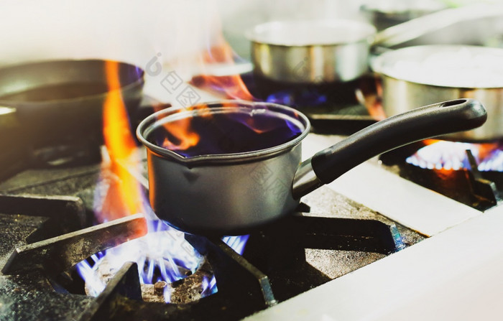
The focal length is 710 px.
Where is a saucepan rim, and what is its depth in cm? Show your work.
Pixel: (221, 108)
Endpoints: (136, 133), (309, 127)
Span in the image = √((309 - 136)² + (133 - 127)²) = 173 px
Physical span ≈ 15.2 cm
Distance = focal length × physical span / span in the image = 710 × 15.2 / 173 = 62.4 cm
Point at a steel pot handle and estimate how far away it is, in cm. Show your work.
Pixel: (386, 140)
Endpoints: (293, 180), (481, 104)
Span in the image = √((481 - 293)² + (180 - 104)²) = 203 px
Physical span ≈ 15.8 cm
Distance = focal length × physical span / span in the image = 710 × 15.8 / 203 = 55.3 cm
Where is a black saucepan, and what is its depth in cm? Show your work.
Pixel: (263, 159)
Endpoints: (151, 179), (484, 119)
Span in the image = √((484 - 151)² + (179 - 119)²) = 338 px
Physical span ≈ 27.1 cm
Distance = focal length × physical span / span in the image = 710 × 27.1 / 338 = 56.9 cm
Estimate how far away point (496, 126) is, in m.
0.71
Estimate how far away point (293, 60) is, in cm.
85.5
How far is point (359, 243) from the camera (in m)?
0.60
